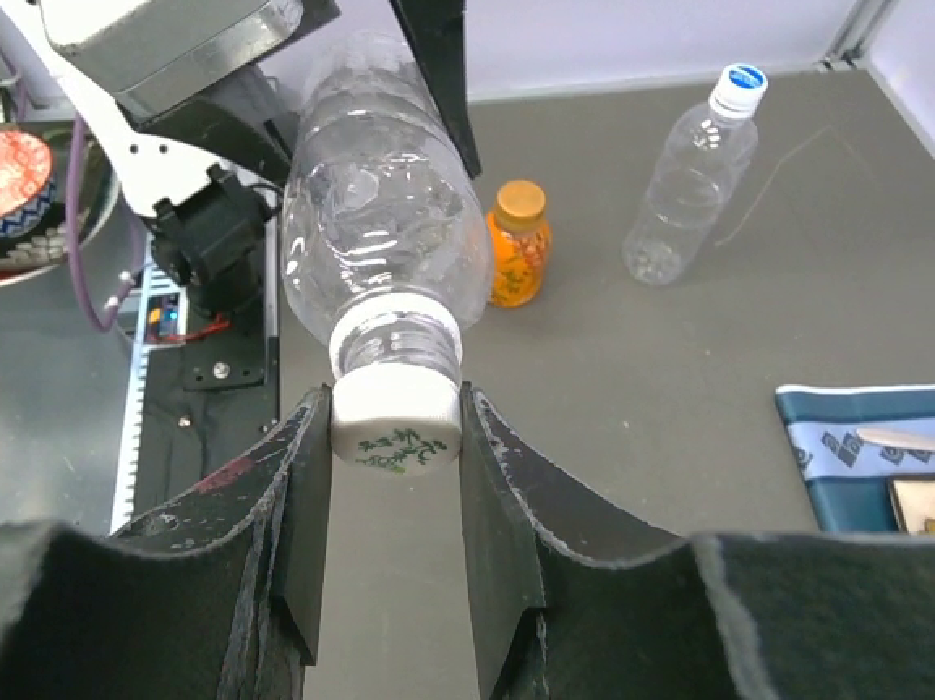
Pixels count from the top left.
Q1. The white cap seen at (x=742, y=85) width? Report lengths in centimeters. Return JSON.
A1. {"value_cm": 3.1}

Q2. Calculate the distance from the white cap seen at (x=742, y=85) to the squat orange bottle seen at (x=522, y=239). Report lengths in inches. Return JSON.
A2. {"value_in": 7.4}

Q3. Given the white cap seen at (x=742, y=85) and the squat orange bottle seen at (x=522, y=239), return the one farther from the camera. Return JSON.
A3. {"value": "squat orange bottle"}

